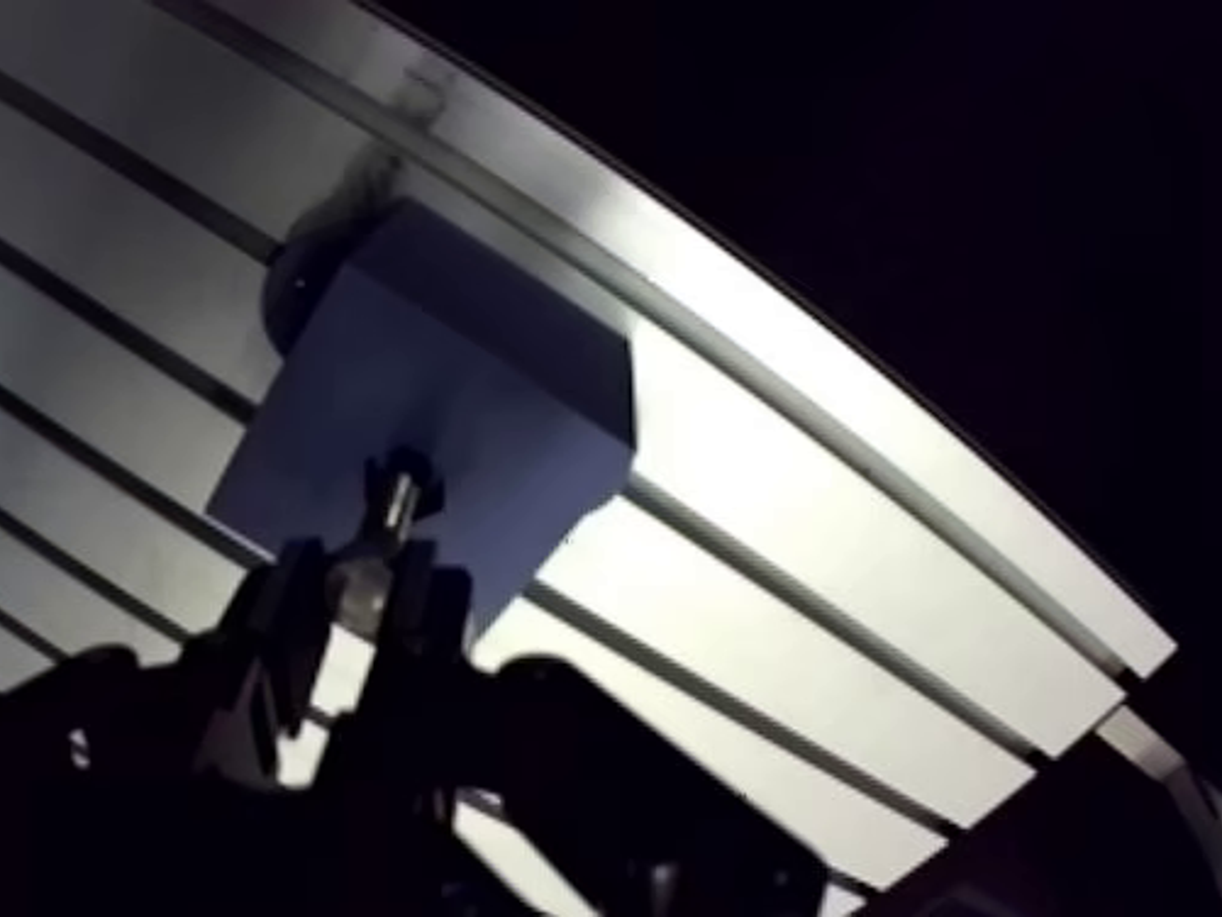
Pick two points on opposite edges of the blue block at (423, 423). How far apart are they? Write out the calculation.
Physical span ≈ 7.3 cm
Endpoints: (294, 348), (580, 516)
Span in the image = √((580 − 294)² + (516 − 348)²) = 332 px
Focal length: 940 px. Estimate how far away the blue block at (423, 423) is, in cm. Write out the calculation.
Depth = focal length × physical span ÷ span in the image = 940 × 7.3 ÷ 332 = 20.7 cm
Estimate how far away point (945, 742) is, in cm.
32.5
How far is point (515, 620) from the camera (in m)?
0.313
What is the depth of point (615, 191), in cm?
24.2
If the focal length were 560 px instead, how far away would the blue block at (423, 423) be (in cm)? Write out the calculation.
Depth = focal length × physical span ÷ span in the image = 560 × 7.3 ÷ 332 = 12.3 cm
